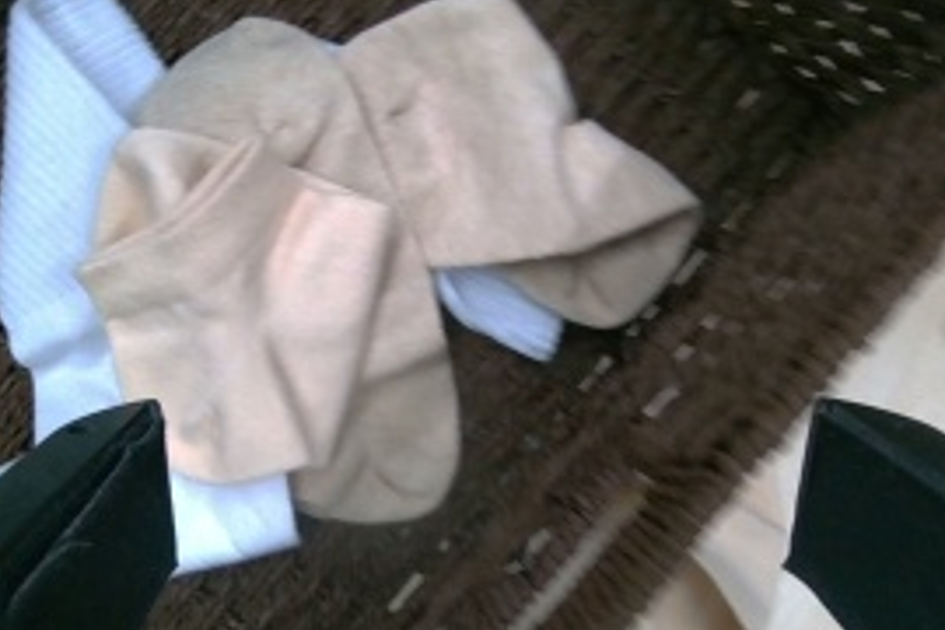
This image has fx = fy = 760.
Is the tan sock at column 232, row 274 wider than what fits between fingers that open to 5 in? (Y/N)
N.
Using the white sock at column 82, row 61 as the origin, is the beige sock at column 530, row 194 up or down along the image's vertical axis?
Down.
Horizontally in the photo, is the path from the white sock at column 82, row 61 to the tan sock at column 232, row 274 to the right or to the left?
Right.
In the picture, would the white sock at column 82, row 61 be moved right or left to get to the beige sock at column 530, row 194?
Right.
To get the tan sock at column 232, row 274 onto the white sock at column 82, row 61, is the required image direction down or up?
Up.
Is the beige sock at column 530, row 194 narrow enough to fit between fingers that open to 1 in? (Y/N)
N.
